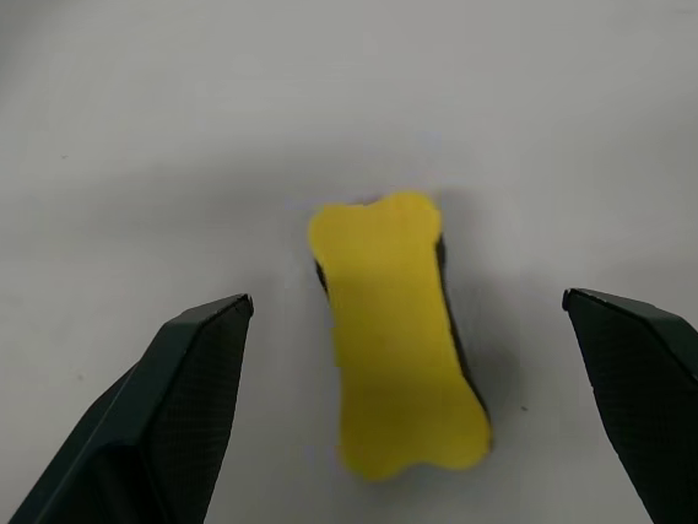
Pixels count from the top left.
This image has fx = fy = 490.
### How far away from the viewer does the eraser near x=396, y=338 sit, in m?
approx. 0.109 meters

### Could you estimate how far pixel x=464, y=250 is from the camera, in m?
approx. 0.133 meters

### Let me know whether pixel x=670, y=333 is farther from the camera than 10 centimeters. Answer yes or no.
no

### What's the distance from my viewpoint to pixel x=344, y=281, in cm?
approx. 11.5 centimeters

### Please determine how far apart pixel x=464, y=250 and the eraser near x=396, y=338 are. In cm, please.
approx. 3.8 centimeters

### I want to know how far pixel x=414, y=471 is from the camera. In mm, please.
approx. 110 millimeters

